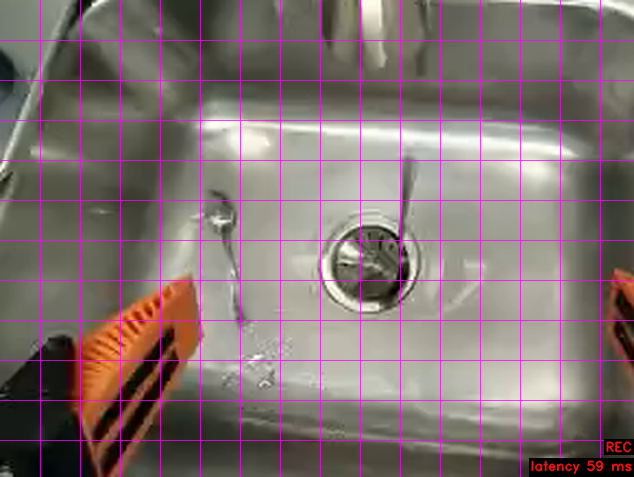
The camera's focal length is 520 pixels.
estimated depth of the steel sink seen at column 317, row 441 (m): 0.517
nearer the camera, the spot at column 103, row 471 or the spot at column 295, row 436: spot at column 103, row 471
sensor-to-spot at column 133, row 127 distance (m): 0.582
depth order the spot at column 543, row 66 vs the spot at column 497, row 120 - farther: spot at column 497, row 120
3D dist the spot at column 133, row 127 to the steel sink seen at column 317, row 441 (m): 0.368
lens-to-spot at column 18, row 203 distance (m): 0.465
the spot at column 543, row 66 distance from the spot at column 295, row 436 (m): 0.427
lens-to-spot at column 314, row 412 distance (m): 0.564
